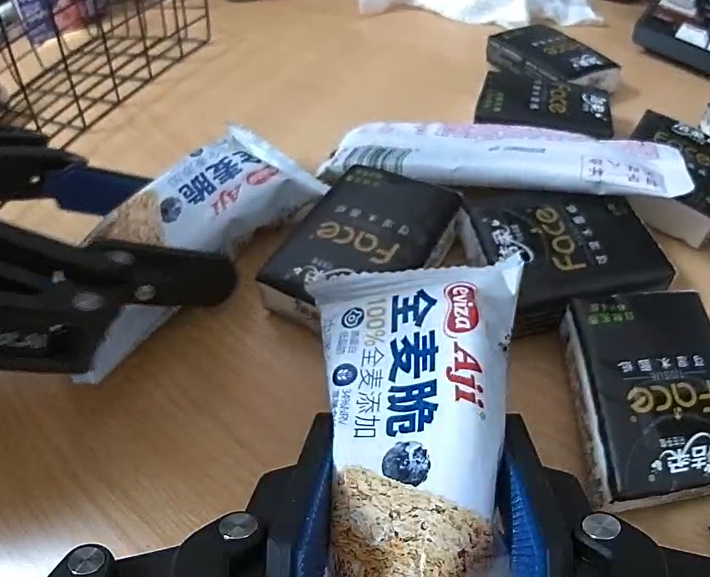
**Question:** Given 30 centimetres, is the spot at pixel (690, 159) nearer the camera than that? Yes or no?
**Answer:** Yes

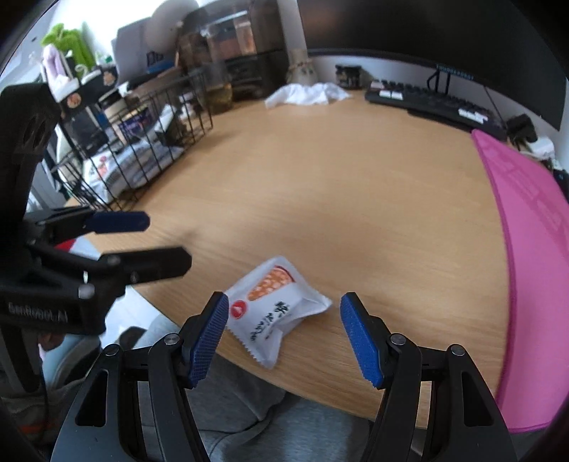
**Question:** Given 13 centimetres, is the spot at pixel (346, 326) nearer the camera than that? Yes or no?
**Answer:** Yes

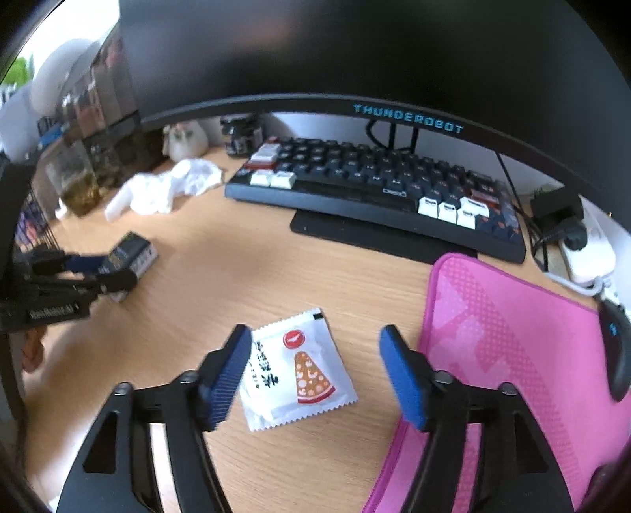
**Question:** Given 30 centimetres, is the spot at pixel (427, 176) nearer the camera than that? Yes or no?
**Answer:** Yes

